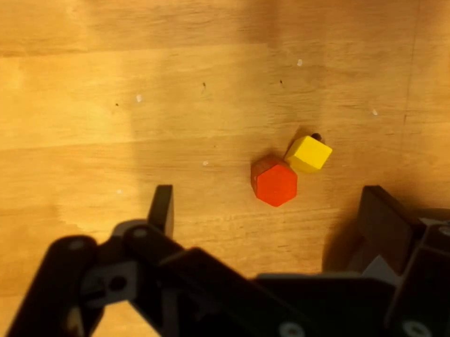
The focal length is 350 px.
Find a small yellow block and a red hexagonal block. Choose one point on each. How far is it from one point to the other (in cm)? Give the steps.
Small yellow block: at (307, 154), depth: about 29.8 cm
Red hexagonal block: at (272, 173), depth: about 29.1 cm
Gap in the image plane: about 3.6 cm
Depth gap = 29.8 - 29.1 = 0.7 cm
Distance = sqrt(gap in the image plane^2 + depth gap^2) = sqrt(3.6^2 + 0.7^2) = 3.7 cm
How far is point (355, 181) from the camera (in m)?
0.328
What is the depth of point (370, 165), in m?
0.324
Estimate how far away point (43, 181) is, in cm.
31.9
